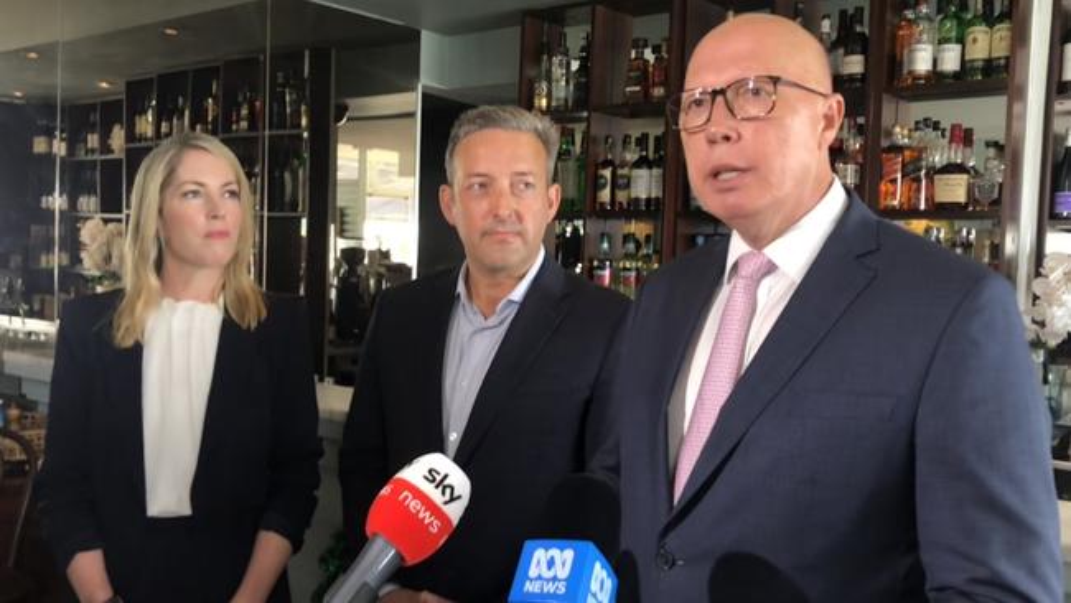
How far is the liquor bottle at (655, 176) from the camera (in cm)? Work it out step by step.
Edge pixels: (658, 134), (655, 209)
Actual span ≈ 32.1 cm
Span in pixels = √((658 - 655)² + (209 - 134)²) = 75 px
Focal length ≈ 920 px
Depth = focal length × actual span / span in pixels = 920 × 32.1 / 75 = 393.8 cm
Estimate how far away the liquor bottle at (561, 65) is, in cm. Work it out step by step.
Edge pixels: (562, 31), (561, 110)
Actual span ≈ 36.2 cm
Span in pixels = √((562 - 561)² + (110 - 31)²) = 79 px
Depth = focal length × actual span / span in pixels = 920 × 36.2 / 79 = 421.6 cm
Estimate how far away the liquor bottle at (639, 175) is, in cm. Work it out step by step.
Edge pixels: (641, 132), (641, 210)
Actual span ≈ 33.1 cm
Span in pixels = 210 - 132 = 78 px
Depth = focal length × actual span / span in pixels = 920 × 33.1 / 78 = 390.4 cm
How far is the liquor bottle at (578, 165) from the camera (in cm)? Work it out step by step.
Edge pixels: (575, 128), (575, 213)
Actual span ≈ 38.5 cm
Span in pixels = 213 - 128 = 85 px
Depth = focal length × actual span / span in pixels = 920 × 38.5 / 85 = 416.7 cm
